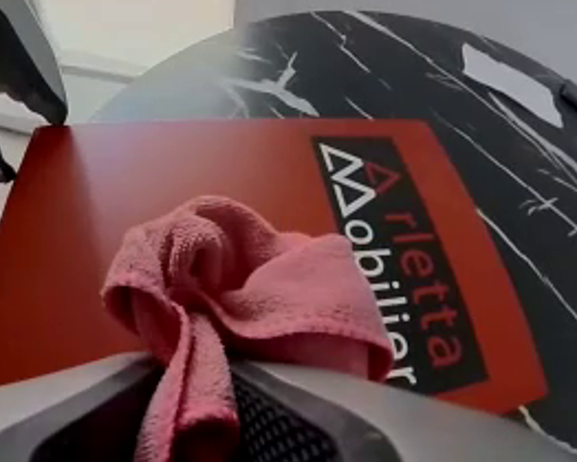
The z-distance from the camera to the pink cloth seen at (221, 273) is 10.9 centimeters.
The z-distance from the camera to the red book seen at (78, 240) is 12.7 centimeters.
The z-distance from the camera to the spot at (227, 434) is 8.7 centimeters.
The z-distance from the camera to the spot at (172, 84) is 24.5 centimeters.
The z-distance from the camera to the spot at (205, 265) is 10.6 centimeters.
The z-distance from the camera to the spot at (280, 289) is 10.7 centimeters.
